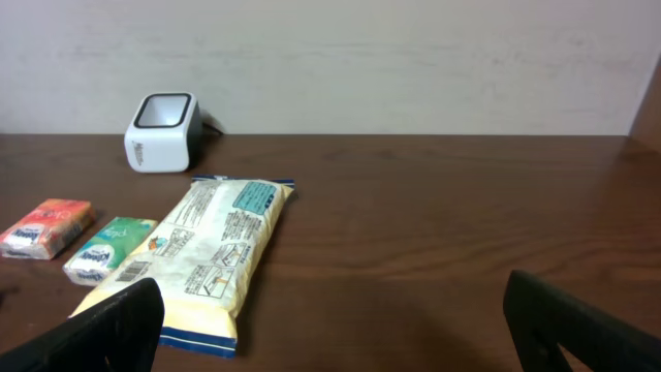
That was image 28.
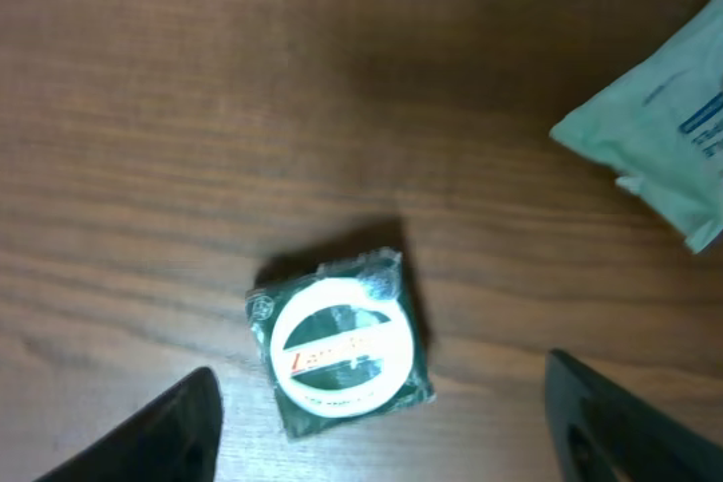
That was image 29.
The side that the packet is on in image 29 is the right.
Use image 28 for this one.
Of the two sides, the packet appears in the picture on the left.
